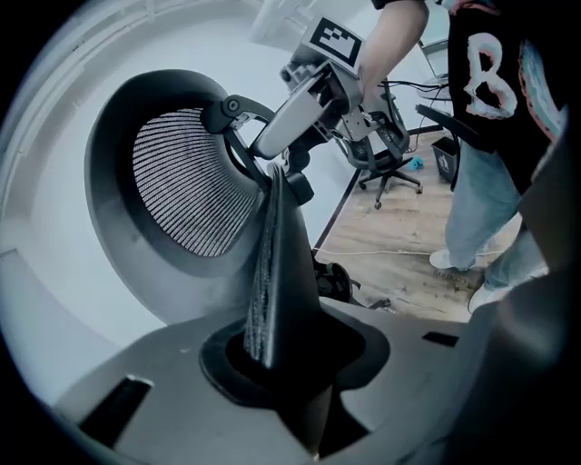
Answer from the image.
### For this image, determine the depth of point (259, 116). Answer in a sentence.
I'd estimate 16.7 cm.

### how far away is point (320, 217) from the camera in this shot
Answer in a sentence.
The depth is 127.8 cm.

### What's the depth of point (414, 267) in this frame? Answer in a sentence.
It's roughly 65.5 cm from the lens.

### Tell me the distance from the camera to point (397, 236). Answer in a sentence.
I'd say 83.9 cm.

### Where along the depth axis is point (402, 189), counting from the camera? Tell me briefly.
Somewhere near 97.6 cm.

